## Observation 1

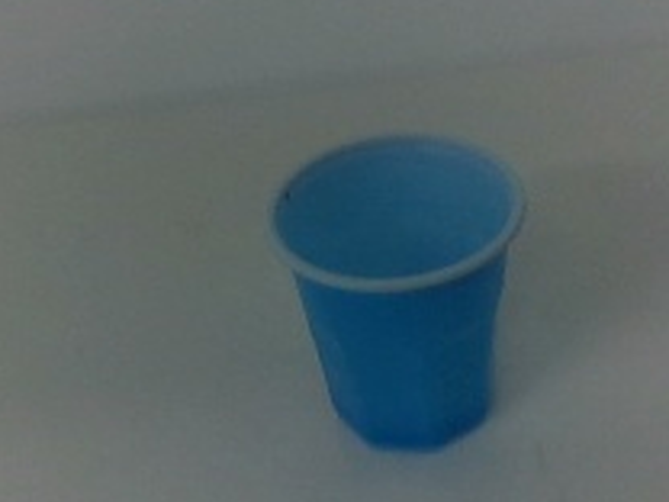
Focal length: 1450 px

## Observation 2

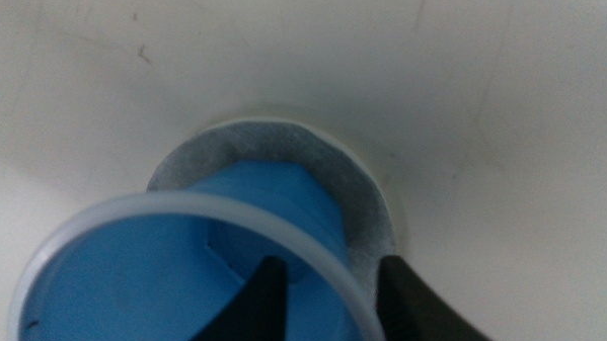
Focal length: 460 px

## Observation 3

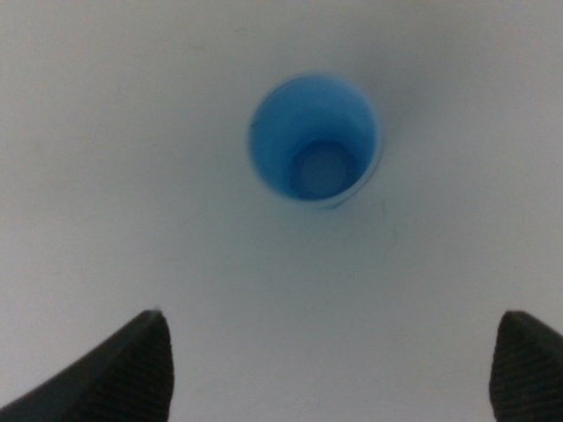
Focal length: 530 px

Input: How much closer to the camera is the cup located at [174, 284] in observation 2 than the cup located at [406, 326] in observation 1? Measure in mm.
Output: 233
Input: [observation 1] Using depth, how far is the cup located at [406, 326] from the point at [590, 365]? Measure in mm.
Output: 92
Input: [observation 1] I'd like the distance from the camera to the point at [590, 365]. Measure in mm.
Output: 454
